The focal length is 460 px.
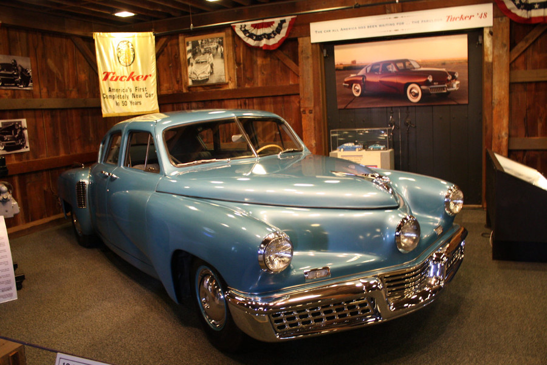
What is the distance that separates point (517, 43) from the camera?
221 inches

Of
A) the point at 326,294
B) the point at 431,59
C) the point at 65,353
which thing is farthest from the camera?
the point at 431,59

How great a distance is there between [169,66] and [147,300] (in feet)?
15.7

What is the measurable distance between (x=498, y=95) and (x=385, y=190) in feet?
12.3

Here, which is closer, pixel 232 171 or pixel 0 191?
pixel 232 171

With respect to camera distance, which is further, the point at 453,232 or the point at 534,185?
the point at 534,185

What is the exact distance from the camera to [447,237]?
3072mm

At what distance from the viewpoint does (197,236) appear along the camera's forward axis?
2.62 metres

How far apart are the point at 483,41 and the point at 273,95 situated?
2.88 m

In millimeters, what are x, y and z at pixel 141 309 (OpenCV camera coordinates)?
(-999, 962, 3475)

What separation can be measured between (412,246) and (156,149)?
76.5 inches

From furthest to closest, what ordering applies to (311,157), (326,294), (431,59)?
1. (431,59)
2. (311,157)
3. (326,294)

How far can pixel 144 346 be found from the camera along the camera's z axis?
292cm

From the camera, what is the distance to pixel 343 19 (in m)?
6.13

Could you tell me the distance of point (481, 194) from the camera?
613 cm

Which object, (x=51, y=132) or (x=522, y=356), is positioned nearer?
(x=522, y=356)

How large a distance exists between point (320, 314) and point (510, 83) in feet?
15.6

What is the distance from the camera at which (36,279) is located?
4.26m

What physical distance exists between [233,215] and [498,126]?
14.8 feet

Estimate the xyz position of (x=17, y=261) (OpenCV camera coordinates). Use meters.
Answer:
(-2.67, 0.83, 4.80)

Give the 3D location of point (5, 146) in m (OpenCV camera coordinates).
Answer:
(-3.50, -0.47, 6.00)

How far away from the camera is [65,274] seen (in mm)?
4355

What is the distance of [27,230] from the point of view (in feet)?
20.0
